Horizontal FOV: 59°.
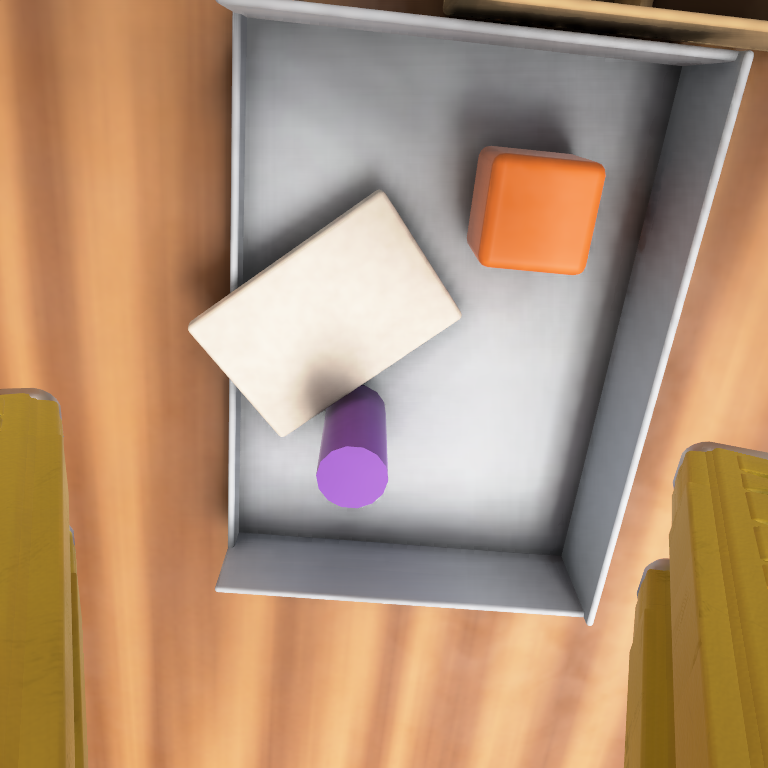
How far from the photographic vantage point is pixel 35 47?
0.241 m

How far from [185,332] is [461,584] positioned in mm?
162

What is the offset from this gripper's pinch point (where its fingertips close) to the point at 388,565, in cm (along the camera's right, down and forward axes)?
(0.5, 5.6, 16.0)

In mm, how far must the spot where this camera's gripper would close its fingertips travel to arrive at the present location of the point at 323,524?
179

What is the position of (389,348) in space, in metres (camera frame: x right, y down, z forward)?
(0.002, -0.014, 0.269)

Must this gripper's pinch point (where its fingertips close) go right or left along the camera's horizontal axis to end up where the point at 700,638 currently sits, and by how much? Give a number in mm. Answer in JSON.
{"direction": "right", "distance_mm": 44}

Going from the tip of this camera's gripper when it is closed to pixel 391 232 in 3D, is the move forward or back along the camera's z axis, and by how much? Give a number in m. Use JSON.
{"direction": "forward", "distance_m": 0.106}

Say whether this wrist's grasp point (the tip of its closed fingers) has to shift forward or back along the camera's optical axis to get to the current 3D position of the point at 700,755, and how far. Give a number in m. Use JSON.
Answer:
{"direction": "back", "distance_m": 0.070}

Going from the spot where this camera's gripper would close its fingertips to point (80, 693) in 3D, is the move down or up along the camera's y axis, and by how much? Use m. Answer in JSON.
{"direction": "down", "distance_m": 0.023}

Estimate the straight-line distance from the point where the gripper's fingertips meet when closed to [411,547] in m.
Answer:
0.182

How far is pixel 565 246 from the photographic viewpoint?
0.228 m

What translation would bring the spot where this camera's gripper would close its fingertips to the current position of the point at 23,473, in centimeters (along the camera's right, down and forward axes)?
(-5.3, -1.2, -4.1)

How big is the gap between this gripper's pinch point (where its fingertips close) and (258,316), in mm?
130

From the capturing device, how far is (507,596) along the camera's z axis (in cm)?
29.4

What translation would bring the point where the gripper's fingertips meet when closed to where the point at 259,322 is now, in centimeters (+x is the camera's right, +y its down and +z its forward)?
(-4.5, -4.9, 11.2)

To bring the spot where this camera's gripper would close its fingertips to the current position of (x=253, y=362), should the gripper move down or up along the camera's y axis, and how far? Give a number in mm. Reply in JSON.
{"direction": "up", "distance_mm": 34}

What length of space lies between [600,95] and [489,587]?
204mm

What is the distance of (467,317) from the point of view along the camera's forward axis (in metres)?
0.277

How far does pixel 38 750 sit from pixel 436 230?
227 millimetres

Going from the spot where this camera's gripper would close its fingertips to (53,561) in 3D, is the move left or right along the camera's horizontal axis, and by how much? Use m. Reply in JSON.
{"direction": "left", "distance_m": 0.040}
